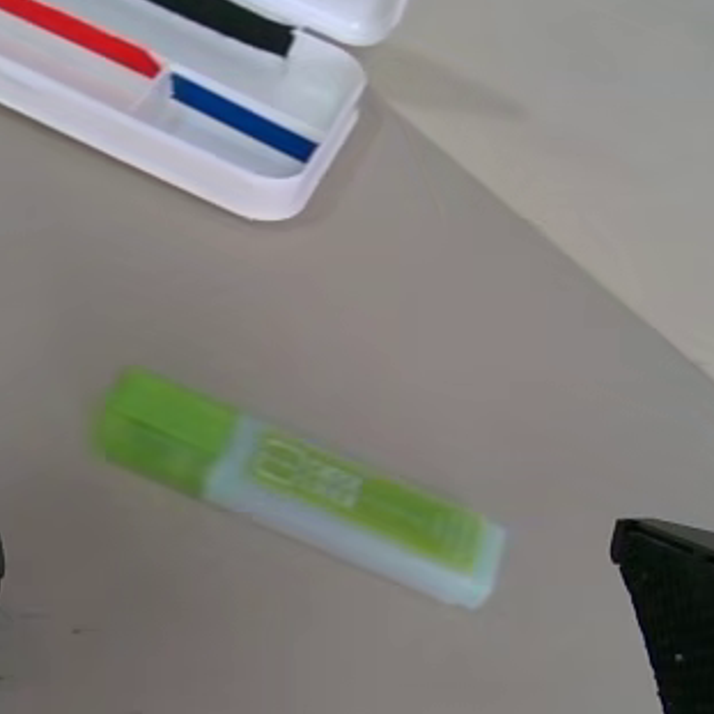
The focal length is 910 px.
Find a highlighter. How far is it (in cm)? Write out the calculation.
Location: (299, 487)
Opposite edges: (104, 405), (497, 576)
Size in the image = √((497 - 104)² + (576 - 405)²) = 429 px
True size ≈ 10.5 cm
Depth = focal length × true size / size in the image = 910 × 10.5 / 429 = 22.3 cm
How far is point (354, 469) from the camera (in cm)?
22.8
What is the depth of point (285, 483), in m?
0.222
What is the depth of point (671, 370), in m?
0.285
